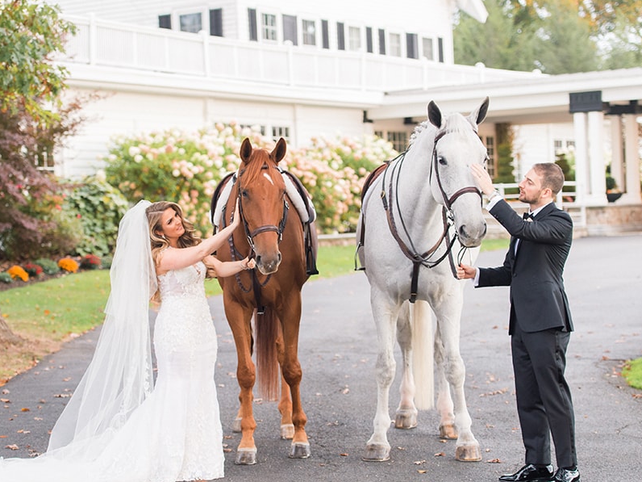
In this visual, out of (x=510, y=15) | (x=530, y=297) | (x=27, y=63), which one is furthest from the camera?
(x=510, y=15)

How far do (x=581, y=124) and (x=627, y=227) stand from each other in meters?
3.30

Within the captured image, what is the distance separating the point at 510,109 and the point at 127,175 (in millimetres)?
12652

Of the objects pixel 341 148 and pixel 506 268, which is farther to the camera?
pixel 341 148

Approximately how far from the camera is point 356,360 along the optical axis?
1085cm

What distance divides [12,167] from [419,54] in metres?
21.1

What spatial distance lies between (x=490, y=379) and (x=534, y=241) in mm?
3855

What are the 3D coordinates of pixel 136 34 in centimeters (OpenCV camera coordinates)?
(-451, -505, 2392)

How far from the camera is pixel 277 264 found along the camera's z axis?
6064 mm

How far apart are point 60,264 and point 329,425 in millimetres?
12492

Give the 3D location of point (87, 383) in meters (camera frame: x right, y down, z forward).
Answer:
(-1.62, 0.99, 6.77)

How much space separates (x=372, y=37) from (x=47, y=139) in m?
18.5

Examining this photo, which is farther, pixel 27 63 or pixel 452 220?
pixel 27 63

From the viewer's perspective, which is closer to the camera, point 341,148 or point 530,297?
point 530,297

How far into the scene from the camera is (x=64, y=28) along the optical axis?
11.2 metres

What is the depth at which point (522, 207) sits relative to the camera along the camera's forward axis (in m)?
27.7

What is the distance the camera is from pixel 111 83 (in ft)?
76.7

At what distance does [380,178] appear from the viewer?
749cm

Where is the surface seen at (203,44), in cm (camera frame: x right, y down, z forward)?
(-308, -516, 2568)

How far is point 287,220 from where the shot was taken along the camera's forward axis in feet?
22.8

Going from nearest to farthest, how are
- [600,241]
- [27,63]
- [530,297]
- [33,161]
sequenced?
[530,297] → [27,63] → [33,161] → [600,241]

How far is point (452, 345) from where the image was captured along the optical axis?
6.83m

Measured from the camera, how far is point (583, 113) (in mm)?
27776
